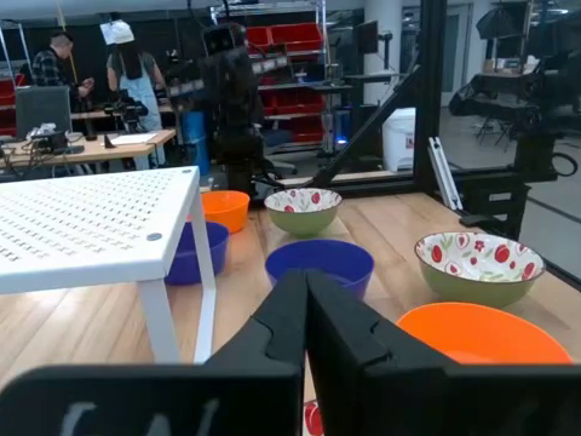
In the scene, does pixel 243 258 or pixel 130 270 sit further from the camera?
pixel 243 258

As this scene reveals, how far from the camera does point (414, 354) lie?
0.206ft

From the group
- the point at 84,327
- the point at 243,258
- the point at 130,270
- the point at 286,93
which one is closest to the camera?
the point at 130,270

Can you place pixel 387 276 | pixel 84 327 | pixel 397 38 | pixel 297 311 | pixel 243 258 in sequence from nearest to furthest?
1. pixel 297 311
2. pixel 84 327
3. pixel 387 276
4. pixel 243 258
5. pixel 397 38

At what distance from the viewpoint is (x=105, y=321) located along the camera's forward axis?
1.395ft

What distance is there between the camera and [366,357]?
0.062 metres

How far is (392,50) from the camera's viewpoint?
3.923 metres

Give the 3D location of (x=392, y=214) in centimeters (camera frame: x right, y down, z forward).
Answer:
(17.8, -0.5, 69.8)

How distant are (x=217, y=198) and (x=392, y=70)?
11.689ft

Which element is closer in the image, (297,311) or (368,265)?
(297,311)

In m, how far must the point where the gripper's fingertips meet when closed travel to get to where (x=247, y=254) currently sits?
0.466

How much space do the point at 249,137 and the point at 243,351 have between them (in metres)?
0.665

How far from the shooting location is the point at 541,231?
2630 millimetres

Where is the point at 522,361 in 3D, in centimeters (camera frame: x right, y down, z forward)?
(17.6, 10.9, 30.3)

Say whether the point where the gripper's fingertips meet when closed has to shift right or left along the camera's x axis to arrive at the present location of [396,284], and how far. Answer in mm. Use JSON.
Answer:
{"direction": "right", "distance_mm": 122}

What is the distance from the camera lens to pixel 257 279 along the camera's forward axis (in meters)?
0.501

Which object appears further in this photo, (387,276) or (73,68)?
(73,68)

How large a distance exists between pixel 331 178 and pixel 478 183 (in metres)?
0.299

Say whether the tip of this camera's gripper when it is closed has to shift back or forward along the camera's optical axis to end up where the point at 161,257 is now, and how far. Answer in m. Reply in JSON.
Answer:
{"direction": "forward", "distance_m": 0.106}

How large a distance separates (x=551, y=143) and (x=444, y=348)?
0.658m

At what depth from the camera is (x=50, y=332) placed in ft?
1.343

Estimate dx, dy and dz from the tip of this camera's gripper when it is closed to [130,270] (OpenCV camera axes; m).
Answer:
(-0.093, 0.009, 0.102)

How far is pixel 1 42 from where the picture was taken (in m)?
3.982

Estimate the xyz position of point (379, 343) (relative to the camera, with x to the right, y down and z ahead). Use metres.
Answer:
(0.015, 0.021, 0.066)

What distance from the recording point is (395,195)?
80.2 centimetres

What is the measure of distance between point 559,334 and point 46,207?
47.6 centimetres

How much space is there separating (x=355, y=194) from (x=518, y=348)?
50.5 cm
